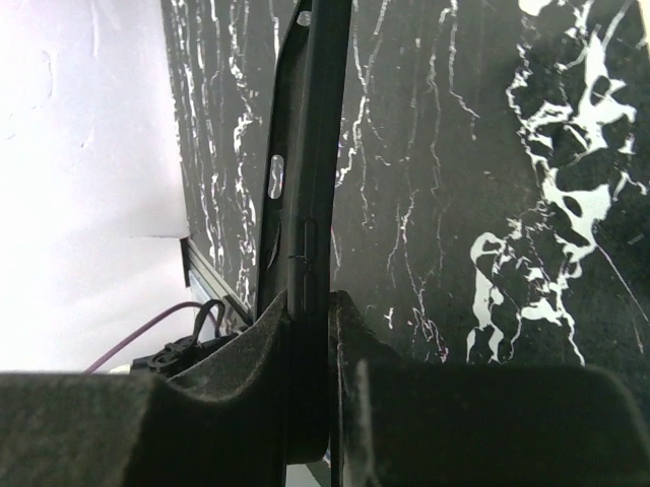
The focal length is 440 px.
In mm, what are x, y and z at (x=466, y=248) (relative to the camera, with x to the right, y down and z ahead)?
(71, 2, 220)

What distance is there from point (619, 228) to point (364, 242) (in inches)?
6.40

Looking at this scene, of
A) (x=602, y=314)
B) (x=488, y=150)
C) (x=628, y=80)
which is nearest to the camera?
(x=628, y=80)

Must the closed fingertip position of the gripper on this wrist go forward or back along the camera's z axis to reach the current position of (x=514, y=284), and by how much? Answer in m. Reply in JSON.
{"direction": "forward", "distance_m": 0.050}

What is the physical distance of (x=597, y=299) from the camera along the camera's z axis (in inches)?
6.59

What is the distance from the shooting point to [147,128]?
2.184ft

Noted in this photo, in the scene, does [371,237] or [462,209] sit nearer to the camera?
[462,209]

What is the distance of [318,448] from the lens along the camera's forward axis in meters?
0.117

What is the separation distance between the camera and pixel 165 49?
24.69 inches

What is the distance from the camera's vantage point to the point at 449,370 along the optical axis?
0.112 feet

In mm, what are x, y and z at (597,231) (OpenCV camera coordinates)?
(103, -4, 162)

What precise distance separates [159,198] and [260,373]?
2.256 feet

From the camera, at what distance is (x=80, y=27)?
584mm

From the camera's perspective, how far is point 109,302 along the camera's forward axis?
72.3 centimetres

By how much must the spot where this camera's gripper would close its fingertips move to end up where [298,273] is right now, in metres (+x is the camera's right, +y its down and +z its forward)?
(-0.003, -0.011, -0.030)

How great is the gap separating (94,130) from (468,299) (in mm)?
600

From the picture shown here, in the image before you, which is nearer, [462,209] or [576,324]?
[576,324]

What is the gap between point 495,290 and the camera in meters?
0.210

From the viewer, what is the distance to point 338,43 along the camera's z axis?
0.418 feet

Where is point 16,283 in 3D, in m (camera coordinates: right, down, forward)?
(-0.446, 0.058, 0.643)

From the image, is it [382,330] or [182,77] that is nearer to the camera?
[382,330]

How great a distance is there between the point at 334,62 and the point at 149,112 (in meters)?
0.612

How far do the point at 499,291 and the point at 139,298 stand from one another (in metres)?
0.674

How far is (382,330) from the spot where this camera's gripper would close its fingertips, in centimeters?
16.3

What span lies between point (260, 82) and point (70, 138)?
38.0 centimetres

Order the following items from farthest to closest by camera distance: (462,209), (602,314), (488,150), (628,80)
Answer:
(462,209)
(488,150)
(602,314)
(628,80)

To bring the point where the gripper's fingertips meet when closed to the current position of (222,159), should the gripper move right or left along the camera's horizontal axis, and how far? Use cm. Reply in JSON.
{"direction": "left", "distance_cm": 11.2}
